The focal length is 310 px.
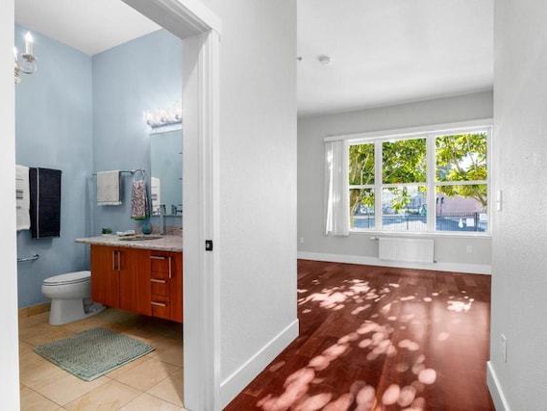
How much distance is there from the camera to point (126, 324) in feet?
9.55

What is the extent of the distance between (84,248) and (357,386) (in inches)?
130

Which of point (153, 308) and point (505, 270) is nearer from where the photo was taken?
point (505, 270)

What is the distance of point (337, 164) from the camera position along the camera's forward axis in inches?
229

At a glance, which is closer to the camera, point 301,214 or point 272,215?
point 272,215

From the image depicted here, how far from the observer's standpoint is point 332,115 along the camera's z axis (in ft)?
19.5

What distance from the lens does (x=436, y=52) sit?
11.6 feet

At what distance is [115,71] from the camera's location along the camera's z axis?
11.6ft

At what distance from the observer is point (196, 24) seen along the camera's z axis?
1.51m

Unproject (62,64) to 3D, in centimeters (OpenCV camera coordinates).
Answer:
(-229, -152, 342)

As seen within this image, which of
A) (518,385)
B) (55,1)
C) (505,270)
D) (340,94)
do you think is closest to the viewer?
(518,385)

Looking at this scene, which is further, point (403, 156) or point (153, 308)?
point (403, 156)

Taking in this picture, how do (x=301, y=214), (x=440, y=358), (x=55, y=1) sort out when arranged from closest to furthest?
(x=440, y=358)
(x=55, y=1)
(x=301, y=214)

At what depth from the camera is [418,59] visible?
12.1 feet

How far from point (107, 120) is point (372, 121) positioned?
422 centimetres

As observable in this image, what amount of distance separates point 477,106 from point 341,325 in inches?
164

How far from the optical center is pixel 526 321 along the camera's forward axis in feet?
3.86

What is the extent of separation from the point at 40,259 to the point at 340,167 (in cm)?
464

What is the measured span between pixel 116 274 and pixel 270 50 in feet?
7.16

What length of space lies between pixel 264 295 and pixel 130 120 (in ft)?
8.28

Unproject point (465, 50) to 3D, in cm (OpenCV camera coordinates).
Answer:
(220, -177, 347)

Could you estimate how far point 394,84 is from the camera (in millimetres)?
4488

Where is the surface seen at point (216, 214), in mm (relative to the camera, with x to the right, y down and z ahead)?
(-294, 45, 1621)
